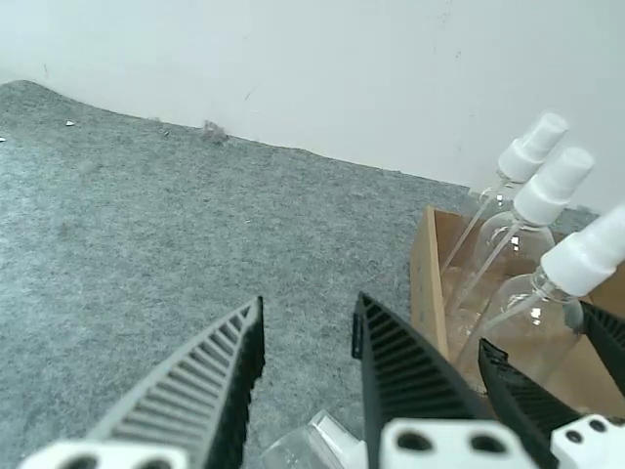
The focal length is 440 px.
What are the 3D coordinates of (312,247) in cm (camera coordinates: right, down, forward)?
(0.2, 0.7, 32.2)

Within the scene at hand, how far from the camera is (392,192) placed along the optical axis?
0.40 meters

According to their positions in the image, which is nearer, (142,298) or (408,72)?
(142,298)

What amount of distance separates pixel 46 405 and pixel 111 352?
38 millimetres

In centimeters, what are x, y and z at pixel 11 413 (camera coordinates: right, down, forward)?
(-14.4, 8.4, 21.1)

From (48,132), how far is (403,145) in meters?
0.34

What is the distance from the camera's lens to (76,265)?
28.6cm

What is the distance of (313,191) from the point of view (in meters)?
0.38

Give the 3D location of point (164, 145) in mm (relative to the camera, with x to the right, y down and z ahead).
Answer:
(-134, -85, 404)

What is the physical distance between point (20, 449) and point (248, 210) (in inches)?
8.15

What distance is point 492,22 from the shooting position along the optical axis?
385mm

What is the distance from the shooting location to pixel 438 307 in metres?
0.25

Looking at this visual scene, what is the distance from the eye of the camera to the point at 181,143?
0.41 metres

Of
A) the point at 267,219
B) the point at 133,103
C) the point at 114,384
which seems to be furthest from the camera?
the point at 133,103

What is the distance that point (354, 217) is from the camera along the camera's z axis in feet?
1.17

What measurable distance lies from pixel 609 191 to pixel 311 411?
0.40 meters

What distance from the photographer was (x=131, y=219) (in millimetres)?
326

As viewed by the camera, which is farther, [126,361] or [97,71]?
[97,71]

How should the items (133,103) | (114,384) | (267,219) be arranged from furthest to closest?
(133,103) → (267,219) → (114,384)

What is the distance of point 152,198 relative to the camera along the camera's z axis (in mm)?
347

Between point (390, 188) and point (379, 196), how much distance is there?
0.02 meters

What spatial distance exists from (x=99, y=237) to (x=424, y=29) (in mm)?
322

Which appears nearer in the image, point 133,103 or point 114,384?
point 114,384
